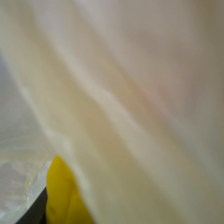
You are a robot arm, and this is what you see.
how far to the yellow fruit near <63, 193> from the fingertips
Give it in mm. 35 mm
